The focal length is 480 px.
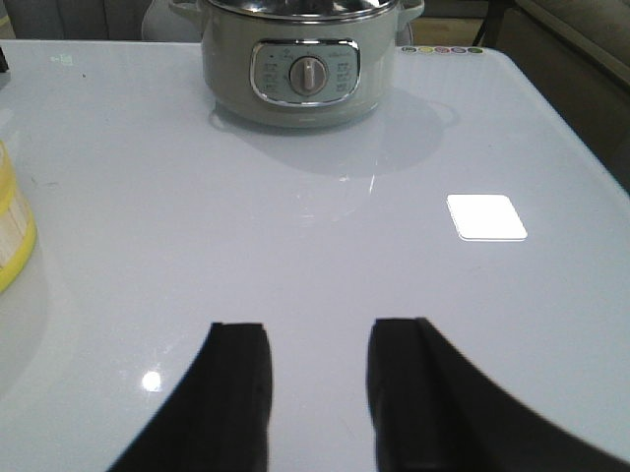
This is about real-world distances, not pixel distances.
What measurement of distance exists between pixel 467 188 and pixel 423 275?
15.1 centimetres

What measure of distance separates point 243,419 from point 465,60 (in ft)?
2.66

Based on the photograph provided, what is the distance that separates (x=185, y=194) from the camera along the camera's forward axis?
499 millimetres

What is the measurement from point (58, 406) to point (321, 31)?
41.0 cm

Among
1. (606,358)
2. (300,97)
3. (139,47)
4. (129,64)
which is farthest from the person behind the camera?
(139,47)

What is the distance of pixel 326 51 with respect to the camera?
1.688 ft

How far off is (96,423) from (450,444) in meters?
0.30

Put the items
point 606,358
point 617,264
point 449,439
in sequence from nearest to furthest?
1. point 449,439
2. point 606,358
3. point 617,264

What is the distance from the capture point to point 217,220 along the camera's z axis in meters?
0.47

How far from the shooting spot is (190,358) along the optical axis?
353 mm

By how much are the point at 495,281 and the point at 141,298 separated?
0.30 metres

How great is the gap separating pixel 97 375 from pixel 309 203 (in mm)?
246

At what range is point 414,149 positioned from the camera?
58.2cm

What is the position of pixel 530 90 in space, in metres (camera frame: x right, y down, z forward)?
(0.320, -0.196, 0.716)

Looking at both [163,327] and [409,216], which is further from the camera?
[409,216]

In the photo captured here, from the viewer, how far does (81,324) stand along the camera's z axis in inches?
14.70

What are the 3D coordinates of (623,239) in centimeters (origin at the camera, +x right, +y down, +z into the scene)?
(30.2, 1.4, 47.3)

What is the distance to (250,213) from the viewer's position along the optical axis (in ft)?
1.56

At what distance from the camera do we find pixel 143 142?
0.57 metres

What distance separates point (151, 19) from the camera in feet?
2.79

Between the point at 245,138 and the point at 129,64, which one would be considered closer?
the point at 245,138

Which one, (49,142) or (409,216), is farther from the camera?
(49,142)

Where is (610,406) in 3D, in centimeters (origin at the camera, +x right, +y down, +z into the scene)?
(20.7, 12.6, 33.8)
